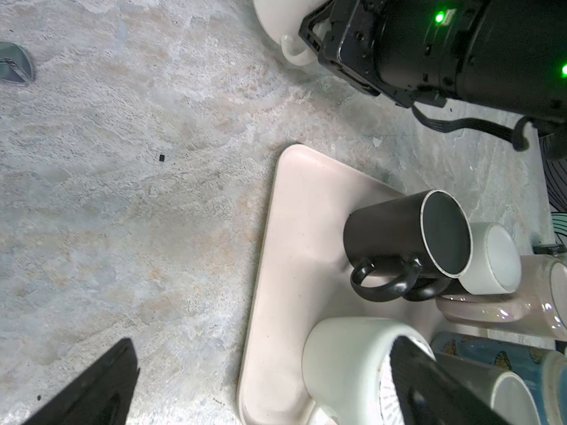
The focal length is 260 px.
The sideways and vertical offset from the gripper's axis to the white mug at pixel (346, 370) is 7 cm right and 11 cm down.
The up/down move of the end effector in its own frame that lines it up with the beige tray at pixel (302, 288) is 12 cm down.
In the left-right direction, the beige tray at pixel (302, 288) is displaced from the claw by 5 cm right.
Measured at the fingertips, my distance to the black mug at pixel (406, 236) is 20 cm.
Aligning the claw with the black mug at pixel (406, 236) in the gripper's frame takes 14 cm right and 5 cm down.
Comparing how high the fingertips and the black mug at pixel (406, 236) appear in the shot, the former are lower.
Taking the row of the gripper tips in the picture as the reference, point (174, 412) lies below it.
